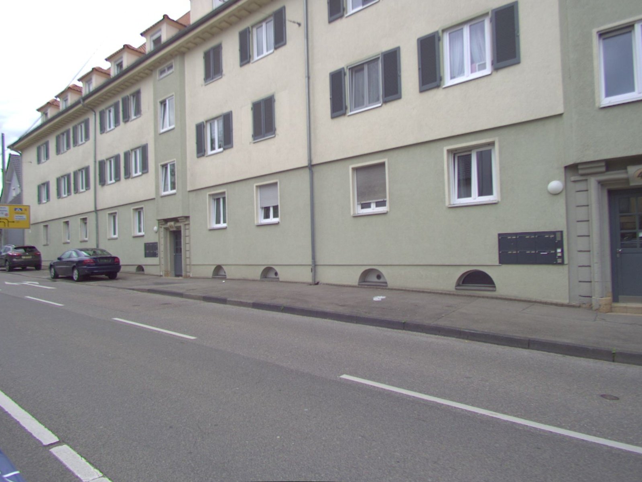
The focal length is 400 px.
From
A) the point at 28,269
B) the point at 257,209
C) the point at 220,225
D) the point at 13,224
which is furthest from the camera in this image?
the point at 13,224

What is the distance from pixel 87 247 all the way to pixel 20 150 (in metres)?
13.3

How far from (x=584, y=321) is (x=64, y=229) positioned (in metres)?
28.8

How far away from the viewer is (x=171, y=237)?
18.4 meters

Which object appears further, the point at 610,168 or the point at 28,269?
the point at 28,269

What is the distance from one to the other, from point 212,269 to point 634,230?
1324 cm

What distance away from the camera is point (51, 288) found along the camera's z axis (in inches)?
651

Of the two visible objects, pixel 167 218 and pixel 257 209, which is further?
pixel 167 218

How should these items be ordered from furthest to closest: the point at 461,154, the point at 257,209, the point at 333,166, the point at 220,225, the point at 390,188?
the point at 220,225 → the point at 257,209 → the point at 333,166 → the point at 390,188 → the point at 461,154

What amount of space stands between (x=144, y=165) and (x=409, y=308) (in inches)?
619

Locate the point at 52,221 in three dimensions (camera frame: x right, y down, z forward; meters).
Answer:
(-18.66, -1.28, 26.70)

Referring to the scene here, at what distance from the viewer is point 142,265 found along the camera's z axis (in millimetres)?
19464

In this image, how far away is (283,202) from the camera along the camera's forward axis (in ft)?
44.9

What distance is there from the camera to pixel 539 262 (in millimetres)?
9062

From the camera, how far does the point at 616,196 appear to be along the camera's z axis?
863cm

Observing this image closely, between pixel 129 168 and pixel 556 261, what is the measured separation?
19.1 metres

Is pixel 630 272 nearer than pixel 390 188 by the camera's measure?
Yes

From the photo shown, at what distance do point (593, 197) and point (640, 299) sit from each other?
2165 mm

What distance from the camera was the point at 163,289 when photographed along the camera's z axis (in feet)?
46.1

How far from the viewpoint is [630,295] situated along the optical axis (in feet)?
27.7

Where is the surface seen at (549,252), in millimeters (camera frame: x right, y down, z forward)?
(4901, 239, 8944)

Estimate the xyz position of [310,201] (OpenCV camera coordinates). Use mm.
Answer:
(-346, -1211, 12740)

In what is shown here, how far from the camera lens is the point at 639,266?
8.40 meters
